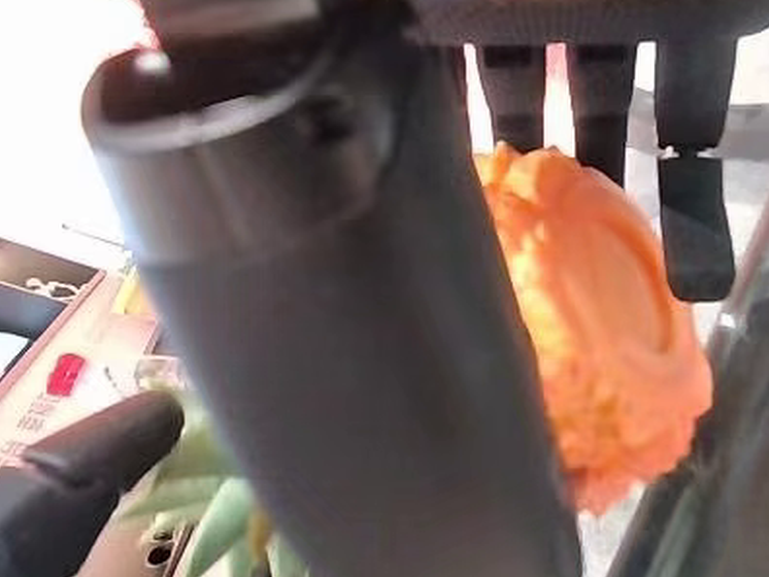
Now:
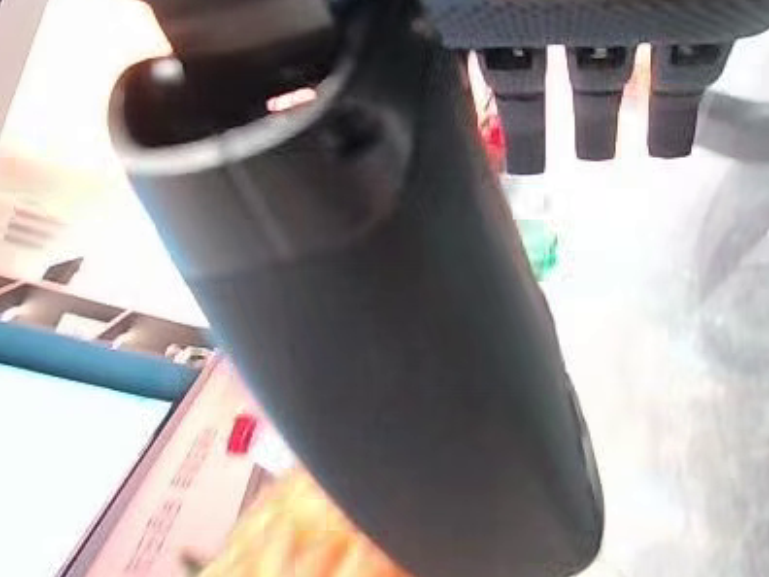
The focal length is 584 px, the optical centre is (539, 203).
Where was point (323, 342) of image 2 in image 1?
on the gripper
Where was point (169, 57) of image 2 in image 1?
on the gripper
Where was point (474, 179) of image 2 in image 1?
on the gripper
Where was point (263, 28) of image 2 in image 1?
on the gripper
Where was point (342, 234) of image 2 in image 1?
on the gripper
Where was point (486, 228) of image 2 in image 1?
on the gripper
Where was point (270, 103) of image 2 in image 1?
moved
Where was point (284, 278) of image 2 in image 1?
on the gripper
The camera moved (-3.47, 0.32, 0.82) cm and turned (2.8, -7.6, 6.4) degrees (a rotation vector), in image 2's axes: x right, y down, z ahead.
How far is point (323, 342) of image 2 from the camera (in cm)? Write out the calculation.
Same point in image 1: it moves with the camera, so can't triangulate
Estimated depth ≈ 6.3 cm
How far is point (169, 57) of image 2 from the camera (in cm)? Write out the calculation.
Same point in image 1: it moves with the camera, so can't triangulate
Estimated depth ≈ 5.7 cm
